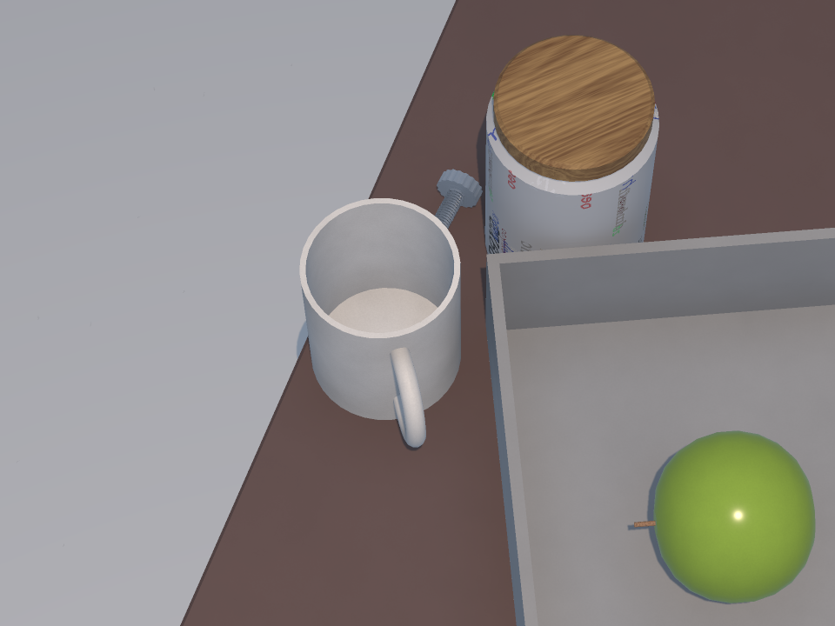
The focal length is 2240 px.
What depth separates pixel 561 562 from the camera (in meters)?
1.12

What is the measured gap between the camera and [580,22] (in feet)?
4.19

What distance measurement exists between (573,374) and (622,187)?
122mm

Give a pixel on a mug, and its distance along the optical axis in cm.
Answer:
(384,291), 119.3 cm

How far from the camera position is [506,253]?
1.12m

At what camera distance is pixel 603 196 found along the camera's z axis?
3.576 feet

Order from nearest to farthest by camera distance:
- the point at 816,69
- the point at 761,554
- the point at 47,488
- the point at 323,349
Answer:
the point at 761,554
the point at 323,349
the point at 816,69
the point at 47,488

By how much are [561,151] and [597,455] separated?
0.17 m

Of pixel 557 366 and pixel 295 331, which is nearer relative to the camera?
pixel 557 366

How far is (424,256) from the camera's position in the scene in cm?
115.0

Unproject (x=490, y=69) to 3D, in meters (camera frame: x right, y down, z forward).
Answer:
(0.041, -0.138, 1.264)

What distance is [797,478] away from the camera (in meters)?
1.06

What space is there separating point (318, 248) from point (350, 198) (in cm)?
83.6

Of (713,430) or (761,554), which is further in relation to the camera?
(713,430)

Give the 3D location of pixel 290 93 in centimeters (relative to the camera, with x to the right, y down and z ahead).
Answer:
(-11.3, -19.7, 200.8)

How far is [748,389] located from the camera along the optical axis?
116.3 cm

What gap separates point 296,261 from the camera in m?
1.93

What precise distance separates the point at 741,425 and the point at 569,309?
0.11 metres
